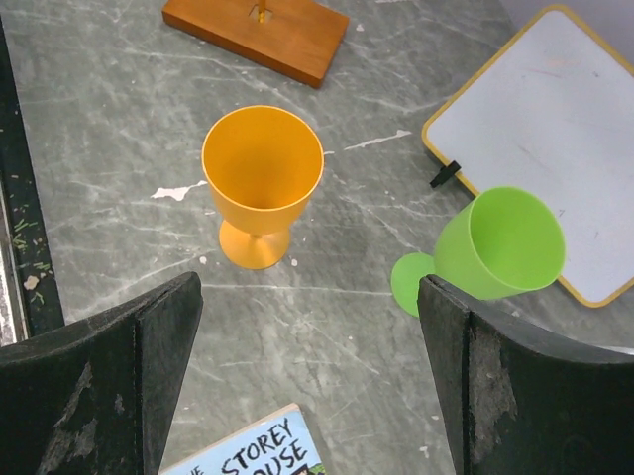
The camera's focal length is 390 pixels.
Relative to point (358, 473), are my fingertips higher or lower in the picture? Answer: higher
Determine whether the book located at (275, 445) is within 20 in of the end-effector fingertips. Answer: yes
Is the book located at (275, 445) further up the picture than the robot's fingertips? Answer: no
